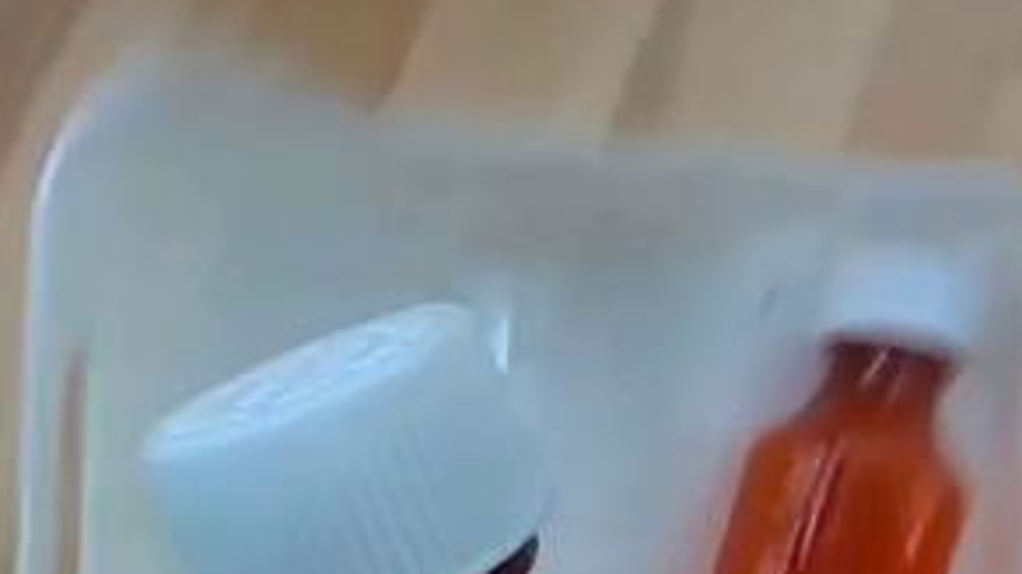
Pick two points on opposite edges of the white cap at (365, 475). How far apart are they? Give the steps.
Real span ≈ 2.9 cm
Edges: (184, 557), (519, 407)
Span in the image = √((519 - 184)² + (557 - 407)²) = 367 px
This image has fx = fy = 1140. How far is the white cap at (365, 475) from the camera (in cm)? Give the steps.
Distance from the camera = focal length × real span / span in the image = 1140 × 2.9 / 367 = 9.0 cm
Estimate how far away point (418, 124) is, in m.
0.226
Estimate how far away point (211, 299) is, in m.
0.226
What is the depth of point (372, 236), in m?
0.228
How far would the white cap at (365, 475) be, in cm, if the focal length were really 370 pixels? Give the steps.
Distance from the camera = focal length × real span / span in the image = 370 × 2.9 / 367 = 2.9 cm
